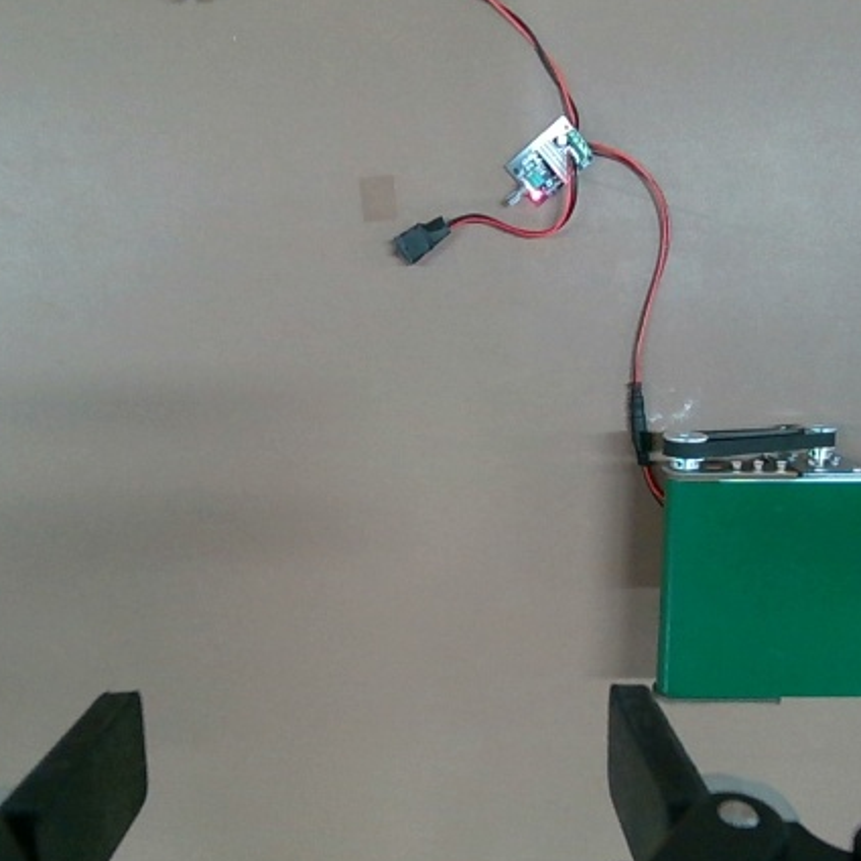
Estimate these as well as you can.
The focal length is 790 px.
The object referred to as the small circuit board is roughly 64mm long.
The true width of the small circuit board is 34mm.
